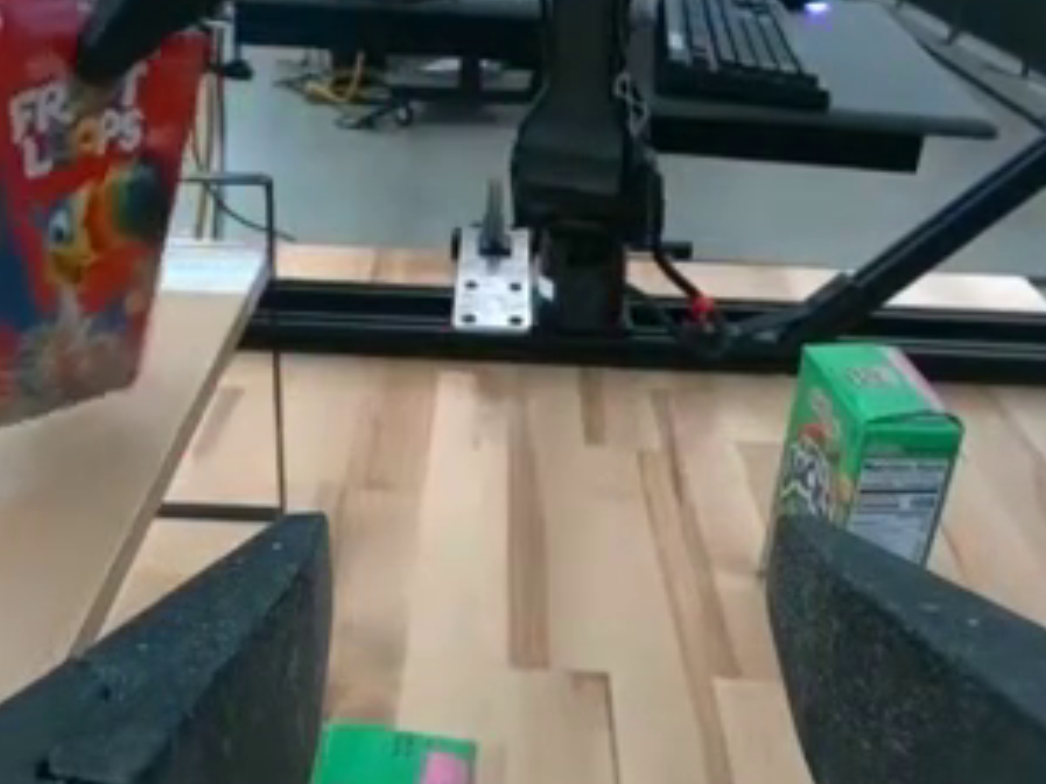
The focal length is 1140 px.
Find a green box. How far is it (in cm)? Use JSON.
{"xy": [872, 446], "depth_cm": 43.8}
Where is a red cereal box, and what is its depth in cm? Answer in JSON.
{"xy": [26, 194], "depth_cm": 30.6}
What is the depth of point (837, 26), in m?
1.375
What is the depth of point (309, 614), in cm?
9.5
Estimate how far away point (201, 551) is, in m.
0.548
